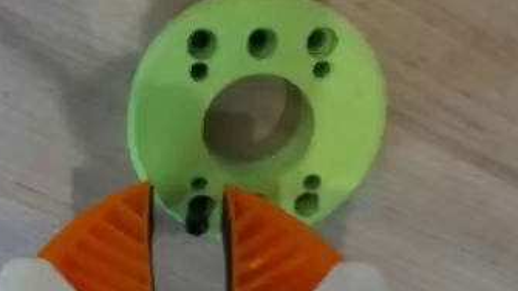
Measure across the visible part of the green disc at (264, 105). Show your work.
Real size ≈ 8.6 cm
Edge pixels: (128, 117), (384, 96)
Size in pixels = sqrt((384 - 128)^2 + (117 - 96)^2) = 257 px
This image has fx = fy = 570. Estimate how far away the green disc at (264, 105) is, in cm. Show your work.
Depth = focal length * real size / size in pixels = 570 * 8.6 / 257 = 19.1 cm
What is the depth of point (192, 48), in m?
0.185
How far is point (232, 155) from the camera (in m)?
0.214
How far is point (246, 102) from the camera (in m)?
0.208
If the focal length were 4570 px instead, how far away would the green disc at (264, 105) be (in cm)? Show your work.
Depth = focal length * real size / size in pixels = 4570 * 8.6 / 257 = 152.9 cm
